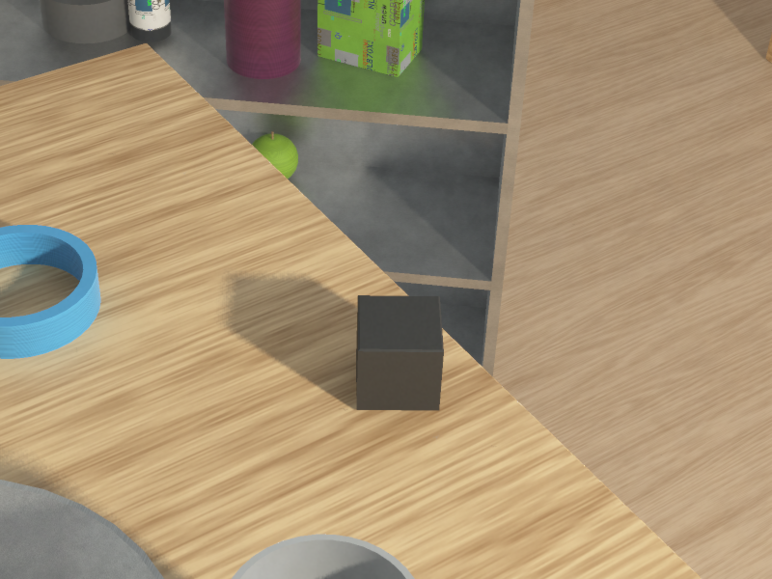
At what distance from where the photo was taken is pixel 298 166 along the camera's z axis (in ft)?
5.92

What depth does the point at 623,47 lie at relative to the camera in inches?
98.33

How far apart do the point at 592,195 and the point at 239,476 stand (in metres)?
1.49

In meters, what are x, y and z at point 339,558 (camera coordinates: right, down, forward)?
(-0.019, 0.111, 0.596)

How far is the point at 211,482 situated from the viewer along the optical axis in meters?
0.74

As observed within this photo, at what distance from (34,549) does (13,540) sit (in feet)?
0.04

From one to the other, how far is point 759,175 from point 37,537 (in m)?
1.74

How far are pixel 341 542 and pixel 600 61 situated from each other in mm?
1971

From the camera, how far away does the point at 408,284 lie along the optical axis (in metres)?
1.93

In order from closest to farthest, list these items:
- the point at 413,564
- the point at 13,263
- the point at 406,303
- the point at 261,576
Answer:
1. the point at 261,576
2. the point at 413,564
3. the point at 406,303
4. the point at 13,263

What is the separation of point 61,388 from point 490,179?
1072mm

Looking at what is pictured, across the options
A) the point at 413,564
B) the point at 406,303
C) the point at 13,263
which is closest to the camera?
the point at 413,564

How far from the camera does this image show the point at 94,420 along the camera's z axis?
77.2cm

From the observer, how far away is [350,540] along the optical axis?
1.941ft

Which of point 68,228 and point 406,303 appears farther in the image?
point 68,228

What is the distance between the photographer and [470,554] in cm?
71.0

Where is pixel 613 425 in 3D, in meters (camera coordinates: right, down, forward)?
(0.283, 0.169, 1.796)

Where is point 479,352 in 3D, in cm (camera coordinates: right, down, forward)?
(12.1, 8.2, 187.0)

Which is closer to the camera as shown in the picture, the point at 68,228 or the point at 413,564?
the point at 413,564

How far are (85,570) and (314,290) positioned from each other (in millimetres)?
251

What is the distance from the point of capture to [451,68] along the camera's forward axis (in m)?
1.59

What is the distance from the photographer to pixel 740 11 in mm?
2610
